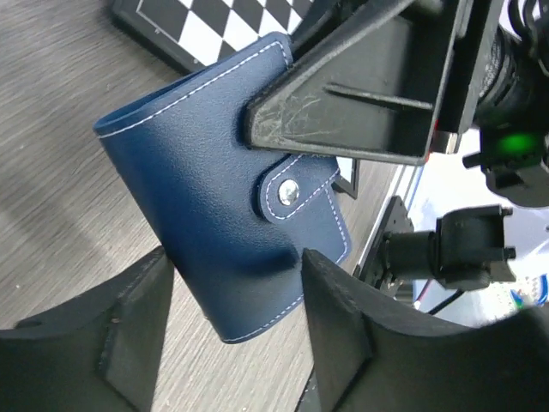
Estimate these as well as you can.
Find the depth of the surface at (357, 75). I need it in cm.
It's about 13.8 centimeters away.

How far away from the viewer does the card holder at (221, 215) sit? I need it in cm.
Somewhere near 12.6 centimeters.

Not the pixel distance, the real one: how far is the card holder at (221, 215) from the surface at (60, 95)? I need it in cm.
Just about 16.4 centimeters.

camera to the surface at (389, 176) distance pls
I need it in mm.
About 576 millimeters.

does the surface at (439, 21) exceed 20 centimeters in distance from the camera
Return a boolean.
false

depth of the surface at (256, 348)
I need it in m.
It's 0.316 meters away.

